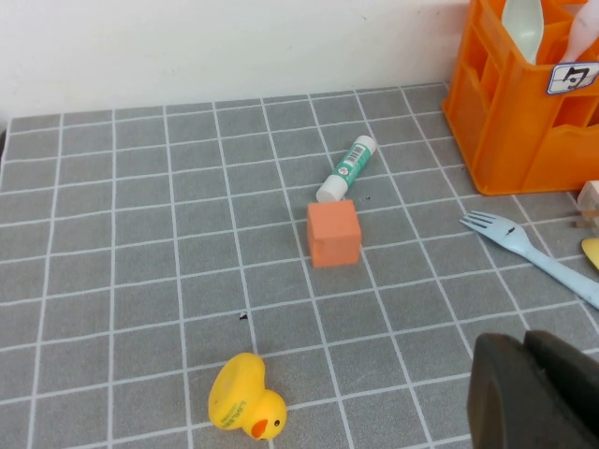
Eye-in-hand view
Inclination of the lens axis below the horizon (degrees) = 48
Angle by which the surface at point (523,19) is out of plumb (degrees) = 50
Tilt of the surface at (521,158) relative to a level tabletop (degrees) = 88
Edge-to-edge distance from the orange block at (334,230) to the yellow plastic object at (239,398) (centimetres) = 10.5
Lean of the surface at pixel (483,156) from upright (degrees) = 2
